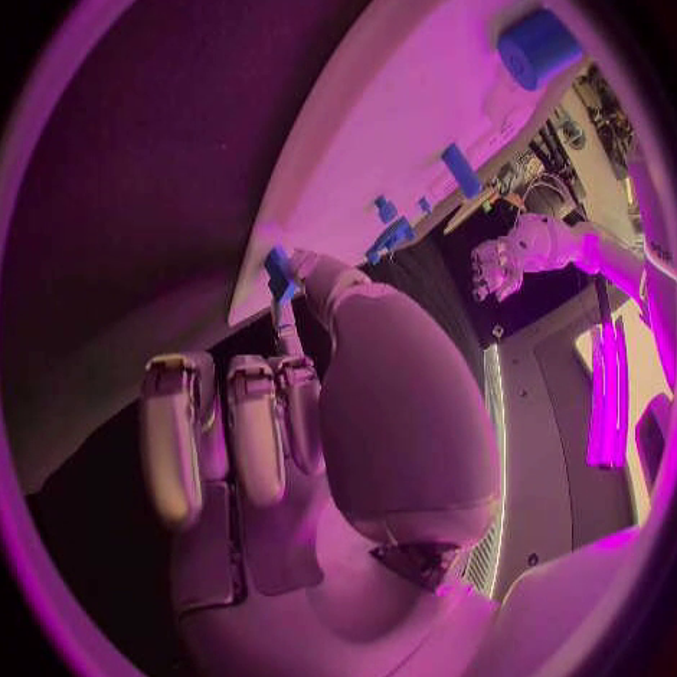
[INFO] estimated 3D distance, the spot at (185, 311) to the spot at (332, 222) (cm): 11
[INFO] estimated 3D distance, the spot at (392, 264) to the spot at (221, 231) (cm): 134
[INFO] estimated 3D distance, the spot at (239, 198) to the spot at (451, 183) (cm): 30
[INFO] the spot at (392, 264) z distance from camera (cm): 130
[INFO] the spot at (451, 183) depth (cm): 23
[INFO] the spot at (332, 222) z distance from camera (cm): 12
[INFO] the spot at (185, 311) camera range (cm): 11
